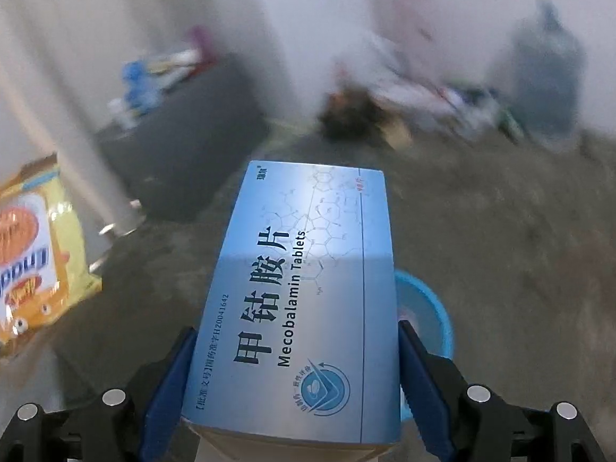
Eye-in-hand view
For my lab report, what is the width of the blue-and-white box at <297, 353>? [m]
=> Around 0.063 m across.
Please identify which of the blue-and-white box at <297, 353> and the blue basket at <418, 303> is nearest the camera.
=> Pretty sure it's the blue-and-white box.
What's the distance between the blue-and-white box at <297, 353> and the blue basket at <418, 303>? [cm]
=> That's roughly 38.2 cm.
